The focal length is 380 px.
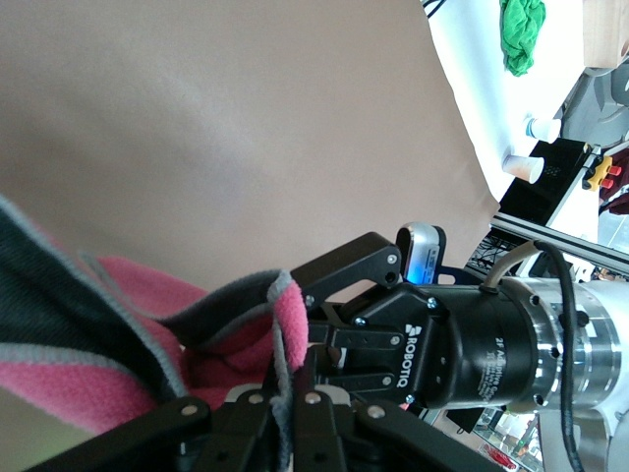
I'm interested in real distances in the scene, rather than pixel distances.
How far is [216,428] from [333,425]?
0.034 meters

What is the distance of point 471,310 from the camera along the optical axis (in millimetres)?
227

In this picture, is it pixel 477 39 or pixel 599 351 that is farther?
pixel 477 39

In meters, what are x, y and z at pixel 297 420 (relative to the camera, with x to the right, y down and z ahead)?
(-0.006, 0.051, 0.107)

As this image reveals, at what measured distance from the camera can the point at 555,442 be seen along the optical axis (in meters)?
0.254

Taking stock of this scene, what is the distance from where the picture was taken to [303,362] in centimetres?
14.6

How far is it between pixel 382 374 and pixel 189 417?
0.443 feet

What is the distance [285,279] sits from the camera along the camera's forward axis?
0.558 ft

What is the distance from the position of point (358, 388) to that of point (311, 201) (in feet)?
1.533

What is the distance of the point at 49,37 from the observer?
361 mm

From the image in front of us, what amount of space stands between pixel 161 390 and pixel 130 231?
0.360 metres

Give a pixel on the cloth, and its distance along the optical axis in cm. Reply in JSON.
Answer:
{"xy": [118, 325], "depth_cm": 19.6}

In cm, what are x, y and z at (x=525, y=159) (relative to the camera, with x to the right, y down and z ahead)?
(55.7, -21.5, 101.5)

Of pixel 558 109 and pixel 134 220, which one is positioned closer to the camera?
pixel 134 220

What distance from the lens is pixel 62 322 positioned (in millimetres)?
210

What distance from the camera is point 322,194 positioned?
664 millimetres

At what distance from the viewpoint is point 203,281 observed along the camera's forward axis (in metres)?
0.571

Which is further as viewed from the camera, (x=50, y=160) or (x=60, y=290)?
(x=50, y=160)
